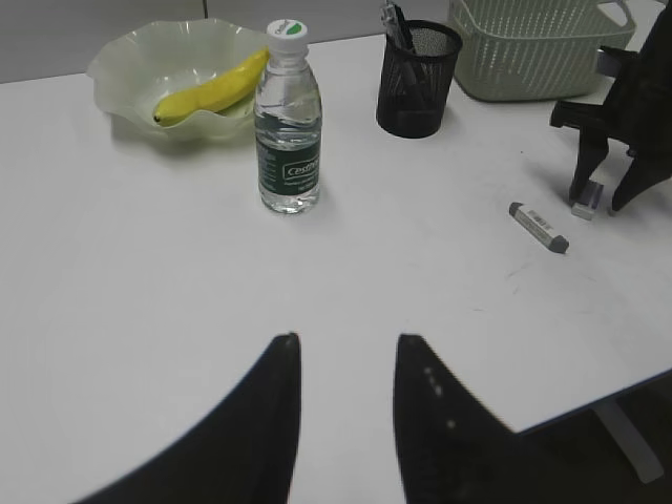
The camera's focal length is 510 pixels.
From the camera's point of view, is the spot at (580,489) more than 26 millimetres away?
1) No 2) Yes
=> 2
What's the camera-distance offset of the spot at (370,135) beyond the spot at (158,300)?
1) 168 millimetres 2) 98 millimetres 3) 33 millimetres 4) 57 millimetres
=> 1
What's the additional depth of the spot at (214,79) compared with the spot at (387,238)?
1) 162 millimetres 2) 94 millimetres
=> 2
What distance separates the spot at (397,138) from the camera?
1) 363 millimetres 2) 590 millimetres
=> 2
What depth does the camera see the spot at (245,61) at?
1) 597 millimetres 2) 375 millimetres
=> 1
